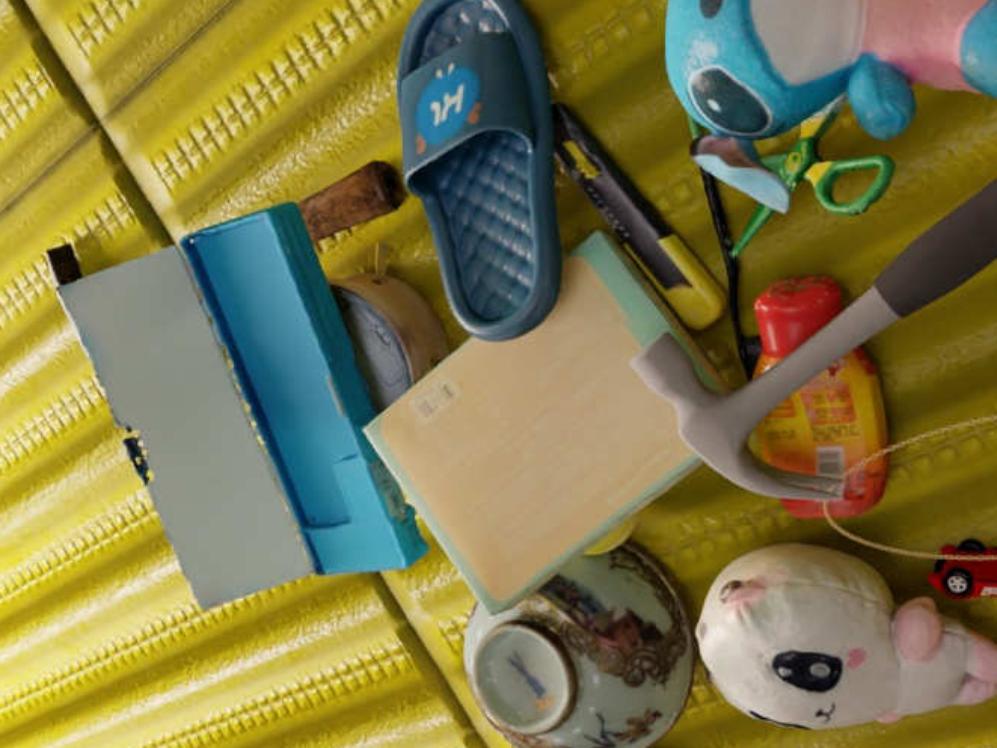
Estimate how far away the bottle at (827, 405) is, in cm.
77.8
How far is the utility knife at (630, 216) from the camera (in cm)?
80.9
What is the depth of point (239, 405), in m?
0.878
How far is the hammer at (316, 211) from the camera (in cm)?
96.9
